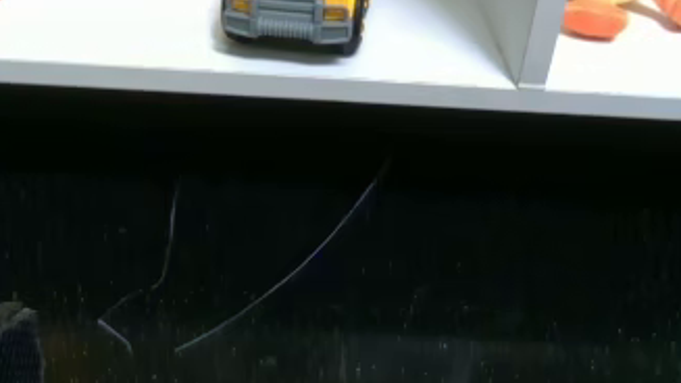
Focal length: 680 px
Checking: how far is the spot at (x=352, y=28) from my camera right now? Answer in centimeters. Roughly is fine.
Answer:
29
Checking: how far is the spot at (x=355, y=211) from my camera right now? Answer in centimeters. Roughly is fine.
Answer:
36
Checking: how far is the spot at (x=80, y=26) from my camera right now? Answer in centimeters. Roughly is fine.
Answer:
32
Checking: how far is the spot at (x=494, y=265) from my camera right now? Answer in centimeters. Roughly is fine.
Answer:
34
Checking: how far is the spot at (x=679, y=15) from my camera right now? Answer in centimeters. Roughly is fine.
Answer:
36
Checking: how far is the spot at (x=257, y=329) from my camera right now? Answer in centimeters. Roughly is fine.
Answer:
29
